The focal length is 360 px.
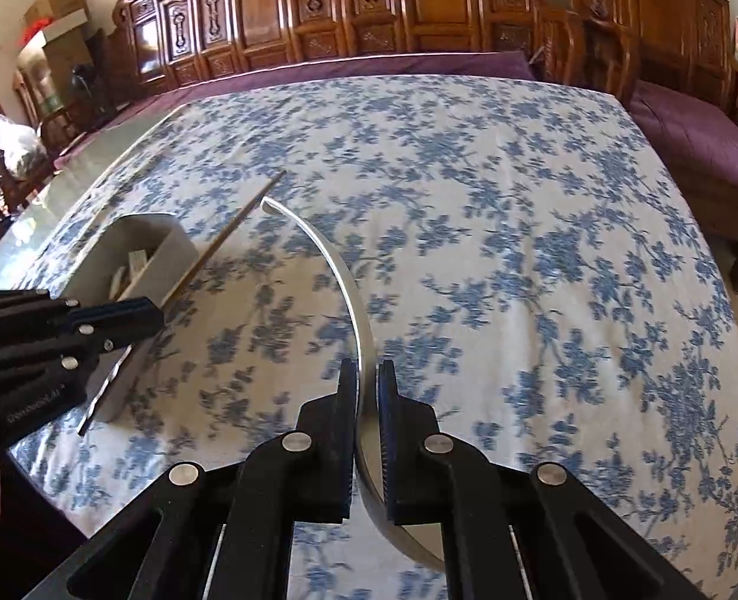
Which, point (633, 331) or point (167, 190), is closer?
point (633, 331)

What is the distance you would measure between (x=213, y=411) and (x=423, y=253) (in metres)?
0.21

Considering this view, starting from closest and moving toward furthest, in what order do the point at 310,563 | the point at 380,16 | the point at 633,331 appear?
the point at 310,563
the point at 633,331
the point at 380,16

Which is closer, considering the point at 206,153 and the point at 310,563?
the point at 310,563

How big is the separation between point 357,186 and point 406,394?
0.788 ft

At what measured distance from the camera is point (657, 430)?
0.18 meters

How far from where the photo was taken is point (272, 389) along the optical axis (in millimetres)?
250

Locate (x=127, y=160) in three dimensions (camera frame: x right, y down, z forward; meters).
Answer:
(-0.495, -0.280, 0.583)

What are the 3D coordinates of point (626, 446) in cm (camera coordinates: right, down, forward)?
(16.9, 9.9, 18.1)

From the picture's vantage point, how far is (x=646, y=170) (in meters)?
0.34

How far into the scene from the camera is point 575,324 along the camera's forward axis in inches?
9.59

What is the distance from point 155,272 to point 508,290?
299mm

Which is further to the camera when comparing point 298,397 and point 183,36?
point 183,36

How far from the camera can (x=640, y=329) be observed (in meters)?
0.23

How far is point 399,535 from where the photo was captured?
10.8 centimetres

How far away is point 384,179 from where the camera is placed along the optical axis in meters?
0.38

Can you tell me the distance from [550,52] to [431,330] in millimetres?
905

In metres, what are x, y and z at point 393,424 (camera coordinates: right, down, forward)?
(0.006, 0.032, 0.090)

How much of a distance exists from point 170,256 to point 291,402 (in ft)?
0.59

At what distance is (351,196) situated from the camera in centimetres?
37.2

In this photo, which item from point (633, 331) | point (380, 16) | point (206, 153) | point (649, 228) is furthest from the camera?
point (380, 16)

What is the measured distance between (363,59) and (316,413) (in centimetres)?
127.9

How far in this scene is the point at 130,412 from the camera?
0.815 feet
